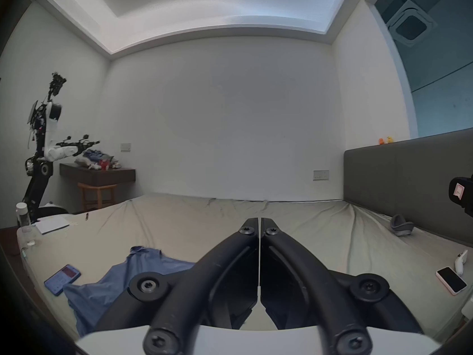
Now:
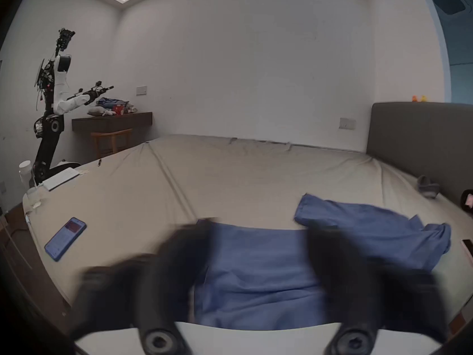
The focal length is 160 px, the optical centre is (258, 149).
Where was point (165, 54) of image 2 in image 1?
[148, 113]
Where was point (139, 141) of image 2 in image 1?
[123, 198]
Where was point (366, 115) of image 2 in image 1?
[338, 163]
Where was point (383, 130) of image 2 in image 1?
[356, 176]
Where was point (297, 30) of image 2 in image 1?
[268, 91]
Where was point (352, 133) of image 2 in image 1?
[327, 183]
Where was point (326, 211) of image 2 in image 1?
hidden
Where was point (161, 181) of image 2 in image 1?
[143, 243]
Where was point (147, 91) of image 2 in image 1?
[130, 148]
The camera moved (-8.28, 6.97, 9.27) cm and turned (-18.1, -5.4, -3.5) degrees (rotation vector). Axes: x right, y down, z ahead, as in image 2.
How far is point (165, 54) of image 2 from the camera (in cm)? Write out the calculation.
In image 1: (148, 113)
Lens distortion: too large to triangulate
Depth by eye: about 131.9 cm
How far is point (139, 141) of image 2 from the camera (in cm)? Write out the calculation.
In image 1: (123, 198)
Lens distortion: too large to triangulate
Depth by eye: about 154.3 cm
